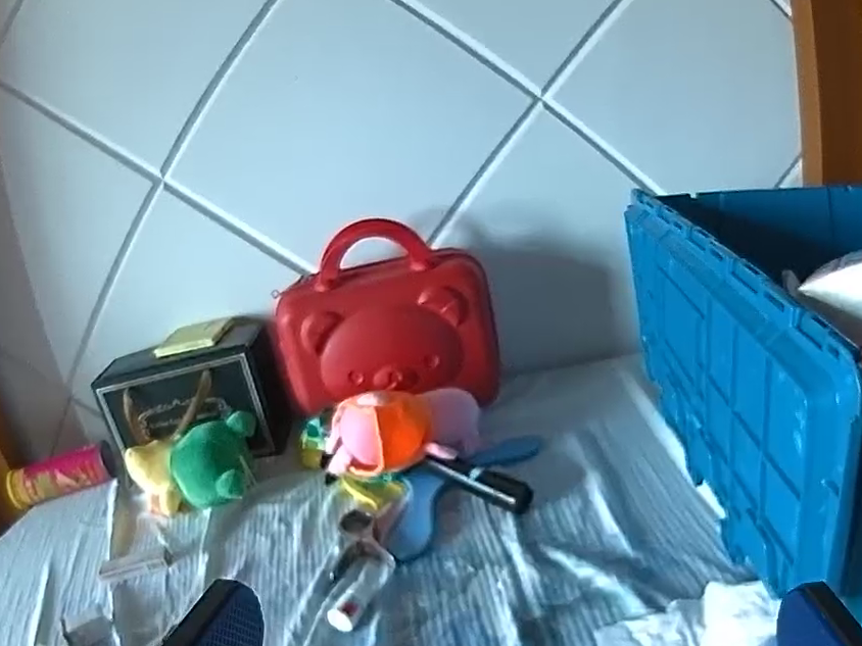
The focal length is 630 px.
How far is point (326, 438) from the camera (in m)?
0.756
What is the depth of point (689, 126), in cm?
90.8
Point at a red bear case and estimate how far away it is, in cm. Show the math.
Pixel: (385, 344)
Edges: (271, 319), (494, 308)
Size in pixels = sqrt((494 - 271)**2 + (319 - 308)**2) = 223 px
Physical size ~ 29.7 cm
Depth = focal length * physical size / size in pixels = 630 * 29.7 / 223 = 83.9 cm
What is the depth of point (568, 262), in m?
0.971
